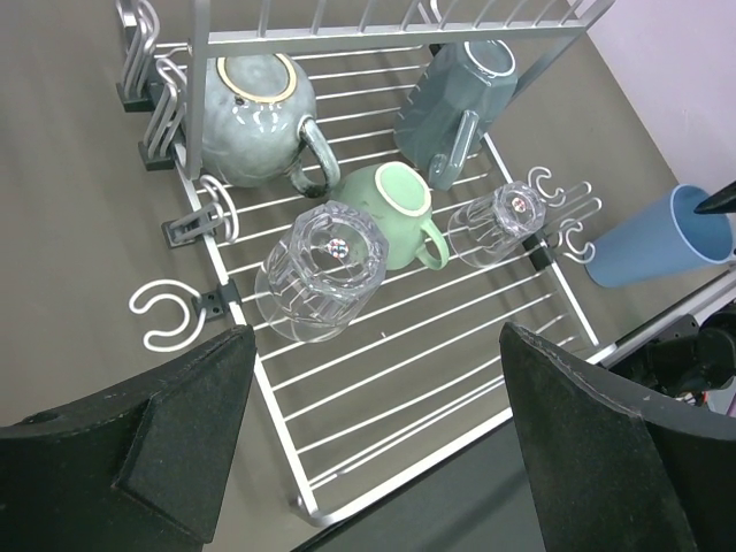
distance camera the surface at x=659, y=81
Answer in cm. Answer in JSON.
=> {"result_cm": 69.2}
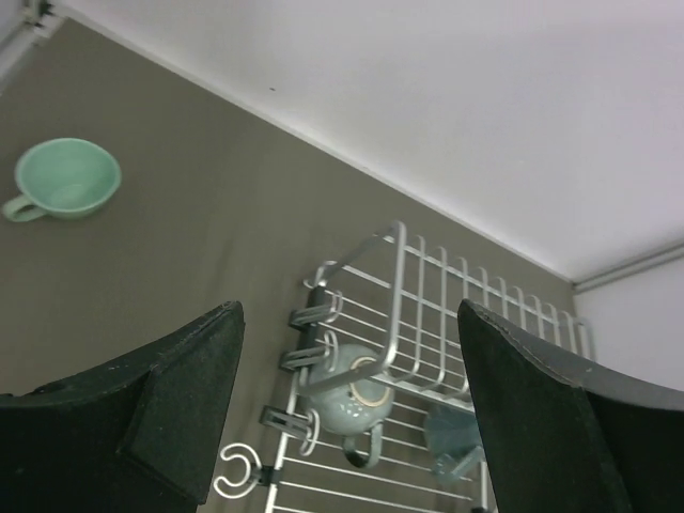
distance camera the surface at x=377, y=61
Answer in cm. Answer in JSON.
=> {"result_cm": 61.7}
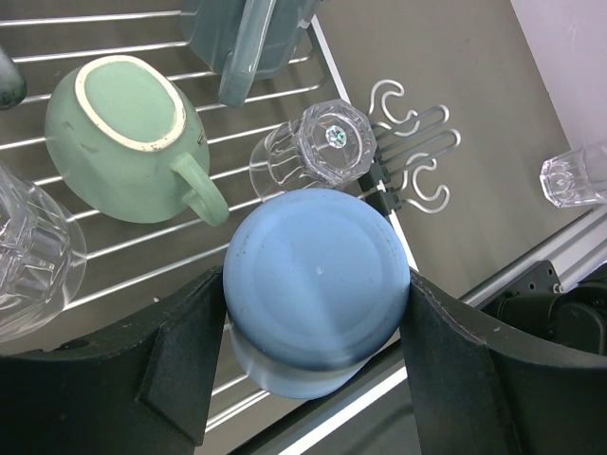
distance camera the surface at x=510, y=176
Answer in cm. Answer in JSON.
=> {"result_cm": 44.4}
